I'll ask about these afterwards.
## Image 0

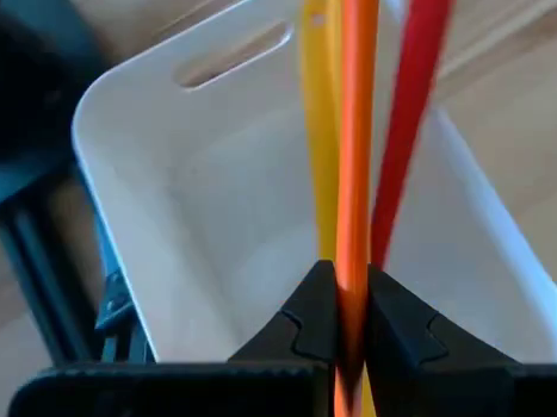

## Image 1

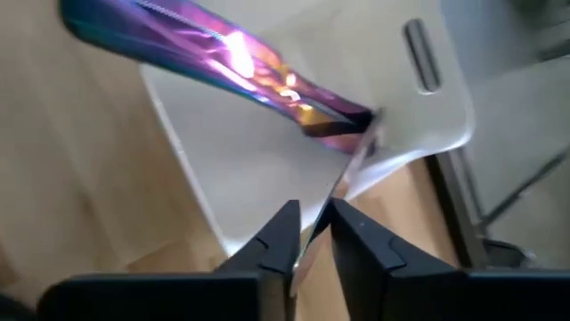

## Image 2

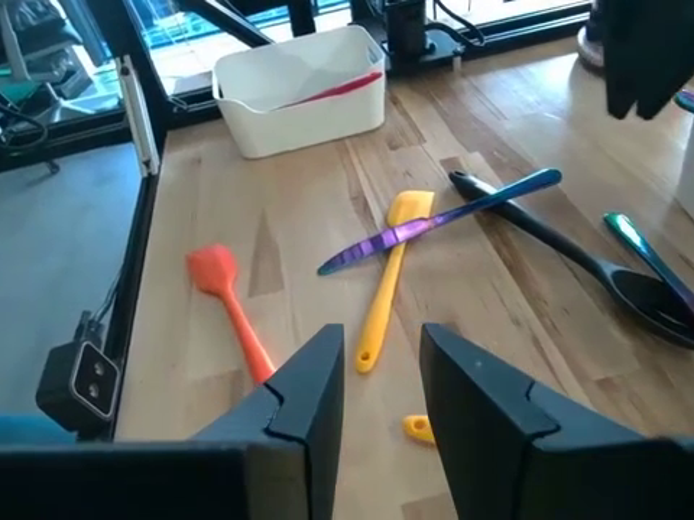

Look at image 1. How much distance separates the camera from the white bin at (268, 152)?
about 8.4 in
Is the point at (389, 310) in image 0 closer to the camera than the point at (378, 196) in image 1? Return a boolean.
true
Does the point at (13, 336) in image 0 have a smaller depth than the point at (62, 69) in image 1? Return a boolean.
false
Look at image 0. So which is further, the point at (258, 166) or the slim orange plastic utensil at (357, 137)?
the point at (258, 166)
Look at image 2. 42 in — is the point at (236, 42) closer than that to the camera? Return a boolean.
true
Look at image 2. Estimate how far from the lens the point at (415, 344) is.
about 13.5 in
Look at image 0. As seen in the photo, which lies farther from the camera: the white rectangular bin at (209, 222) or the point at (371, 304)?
the white rectangular bin at (209, 222)
